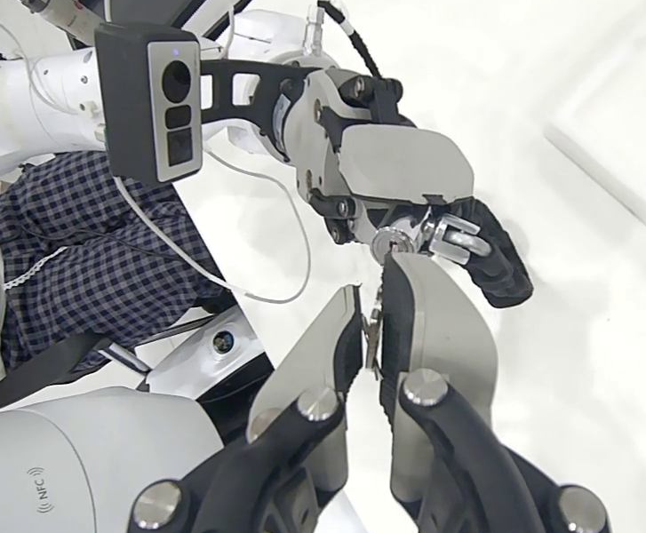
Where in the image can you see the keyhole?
(394, 242)

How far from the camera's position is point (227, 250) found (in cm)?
58.7

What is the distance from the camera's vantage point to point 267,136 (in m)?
0.30

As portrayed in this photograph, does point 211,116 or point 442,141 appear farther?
point 211,116

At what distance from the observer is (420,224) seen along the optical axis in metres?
0.17

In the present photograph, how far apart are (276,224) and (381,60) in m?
0.24

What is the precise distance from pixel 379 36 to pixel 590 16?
0.776 feet

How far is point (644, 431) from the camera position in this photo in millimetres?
336

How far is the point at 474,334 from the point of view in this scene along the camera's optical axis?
3.71 inches

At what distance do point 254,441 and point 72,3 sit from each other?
1276 mm

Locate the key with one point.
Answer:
(372, 342)

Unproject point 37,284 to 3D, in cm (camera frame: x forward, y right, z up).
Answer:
(80.3, -50.7, -3.2)

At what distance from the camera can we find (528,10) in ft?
1.40

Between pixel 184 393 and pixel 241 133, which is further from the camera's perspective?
pixel 184 393

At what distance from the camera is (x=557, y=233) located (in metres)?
0.39

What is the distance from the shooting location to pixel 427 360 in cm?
9.4

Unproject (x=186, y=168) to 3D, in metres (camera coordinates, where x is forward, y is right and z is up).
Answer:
(0.230, -0.071, 0.051)

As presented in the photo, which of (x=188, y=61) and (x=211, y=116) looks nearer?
(x=188, y=61)

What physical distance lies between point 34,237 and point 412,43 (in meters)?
0.74
